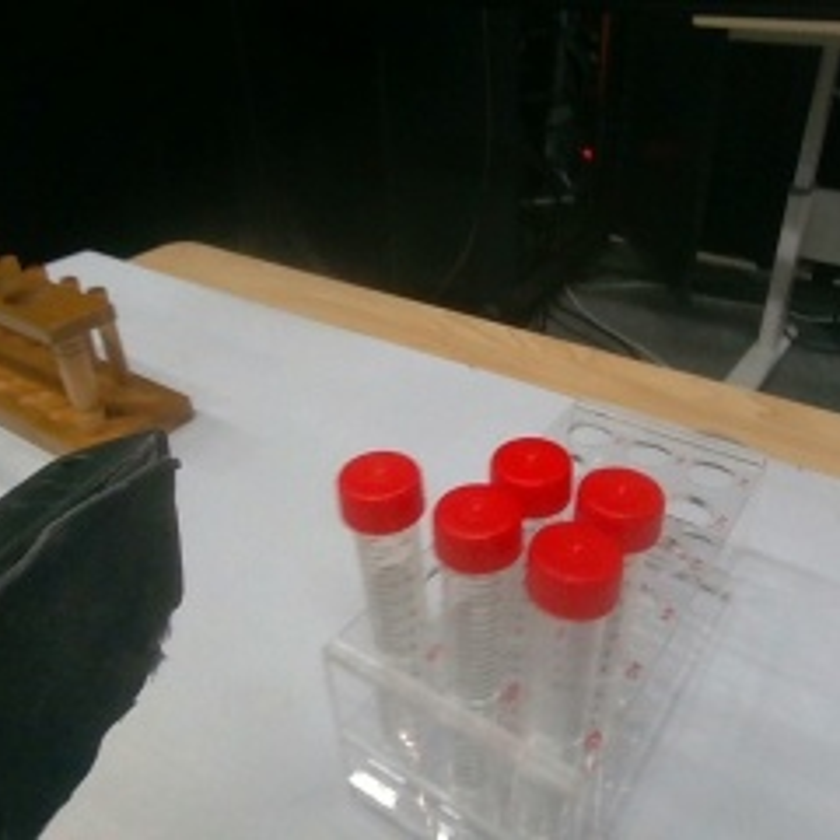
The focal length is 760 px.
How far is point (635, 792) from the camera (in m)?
0.250
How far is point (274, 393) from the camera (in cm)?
46.0
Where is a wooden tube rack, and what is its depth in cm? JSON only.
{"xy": [1, 351], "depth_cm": 47.8}
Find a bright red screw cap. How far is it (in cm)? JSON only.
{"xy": [621, 498], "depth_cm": 17.6}
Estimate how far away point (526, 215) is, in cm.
176.2
